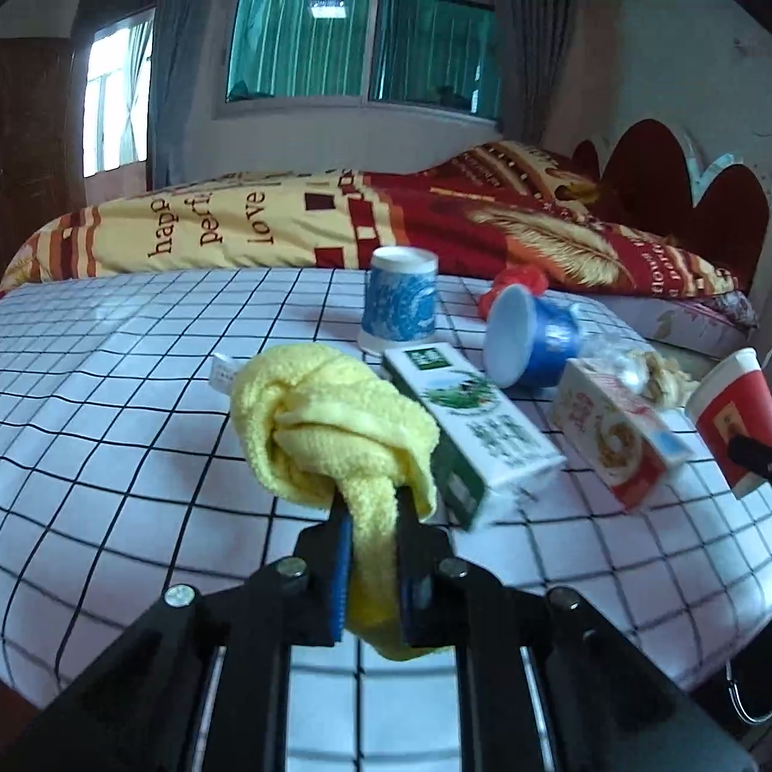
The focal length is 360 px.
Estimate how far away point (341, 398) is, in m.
0.106
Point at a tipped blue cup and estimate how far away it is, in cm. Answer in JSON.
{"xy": [529, 337], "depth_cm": 23.3}
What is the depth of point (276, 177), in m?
1.171
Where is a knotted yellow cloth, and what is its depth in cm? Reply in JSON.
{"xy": [323, 426], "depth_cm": 10.4}
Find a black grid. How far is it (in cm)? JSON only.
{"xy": [86, 426], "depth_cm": 20.6}
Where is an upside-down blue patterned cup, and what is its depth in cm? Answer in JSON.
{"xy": [400, 303], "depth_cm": 28.0}
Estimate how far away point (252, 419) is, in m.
0.108
